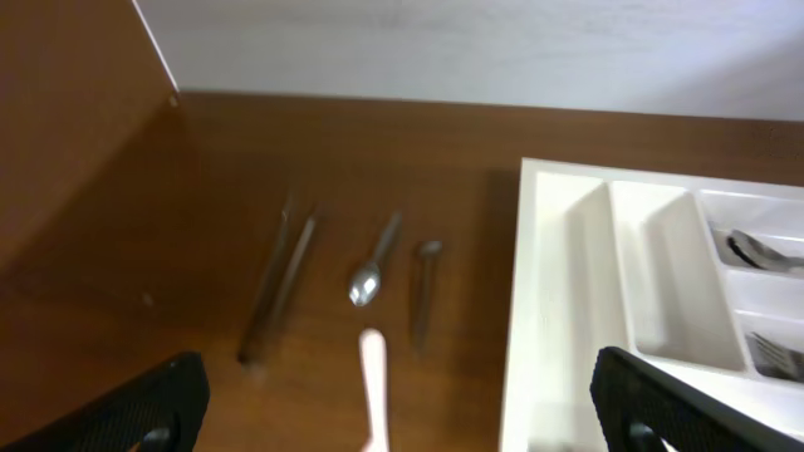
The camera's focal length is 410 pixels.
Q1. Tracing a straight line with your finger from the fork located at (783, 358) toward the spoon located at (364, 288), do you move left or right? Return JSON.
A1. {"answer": "left"}

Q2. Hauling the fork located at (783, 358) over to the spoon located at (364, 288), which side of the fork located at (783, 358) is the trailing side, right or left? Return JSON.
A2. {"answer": "right"}

